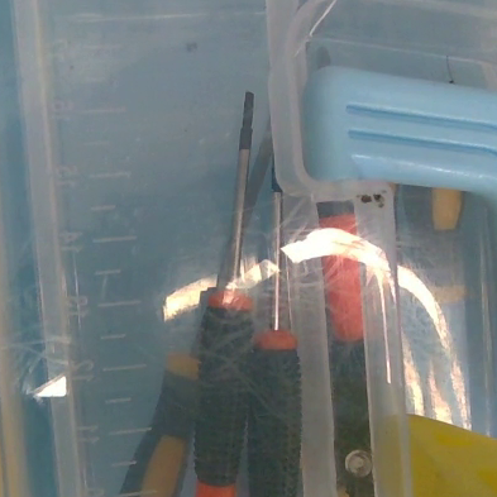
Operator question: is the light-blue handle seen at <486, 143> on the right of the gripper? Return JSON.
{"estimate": true}
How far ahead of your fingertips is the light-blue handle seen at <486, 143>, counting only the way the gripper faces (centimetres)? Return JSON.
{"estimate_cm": 2.5}
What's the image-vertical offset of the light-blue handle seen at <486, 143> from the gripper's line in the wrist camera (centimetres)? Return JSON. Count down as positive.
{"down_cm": -5.2}
